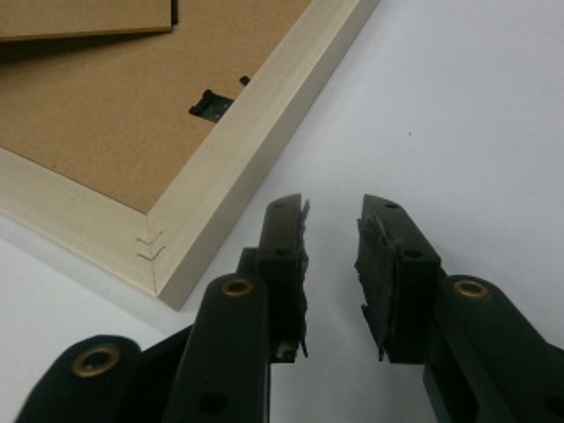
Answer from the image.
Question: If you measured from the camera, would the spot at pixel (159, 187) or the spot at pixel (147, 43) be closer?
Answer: spot at pixel (159, 187)

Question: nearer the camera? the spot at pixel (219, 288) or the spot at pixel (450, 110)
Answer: spot at pixel (219, 288)

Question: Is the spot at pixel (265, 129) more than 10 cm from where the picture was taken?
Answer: yes

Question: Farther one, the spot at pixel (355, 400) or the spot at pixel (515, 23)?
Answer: spot at pixel (515, 23)

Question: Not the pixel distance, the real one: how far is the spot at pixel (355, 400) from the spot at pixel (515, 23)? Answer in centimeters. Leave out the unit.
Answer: 19.7

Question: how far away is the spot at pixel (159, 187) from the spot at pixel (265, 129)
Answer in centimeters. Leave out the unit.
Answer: 4.7

